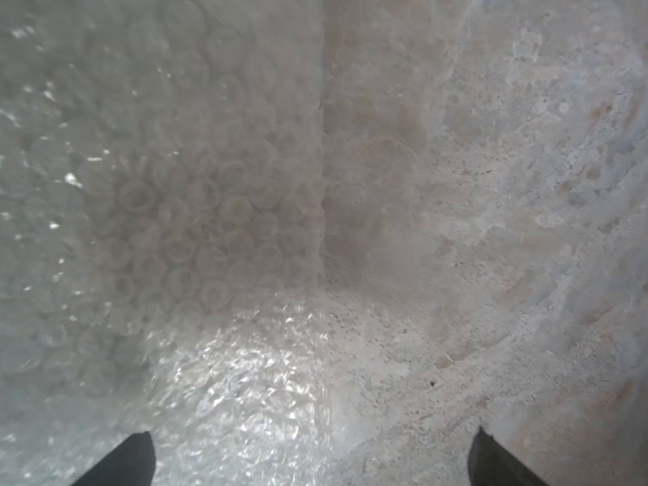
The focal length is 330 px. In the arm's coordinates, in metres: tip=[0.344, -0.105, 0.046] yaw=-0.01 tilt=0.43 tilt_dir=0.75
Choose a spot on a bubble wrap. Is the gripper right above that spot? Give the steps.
Bubble wrap: pixel (86, 115)
Spot straight below the gripper: (291, 377)
Offset right in the picture ≈ -0.057 m
Offset up in the picture ≈ 0.083 m
Picture right, in the arm's axes = (cos(yaw), sin(yaw)) = (cos(-0.01), sin(-0.01)) = (1.000, -0.010)
Picture up, in the arm's axes = (-sin(yaw), cos(yaw)) = (0.010, 1.000)
Move = offset right × picture right + offset up × picture up = -0.057 × (1.000, -0.010) + 0.083 × (0.010, 1.000) = (-0.056, 0.084) m
New position = tip + move = (0.344, -0.105) + (-0.056, 0.084) = (0.288, -0.021) m
Length of the move = √((-0.056)² + 0.084²) = 0.101 m
Lined up (within 0.02 m)? 0.101 ≥ 0.02, so no
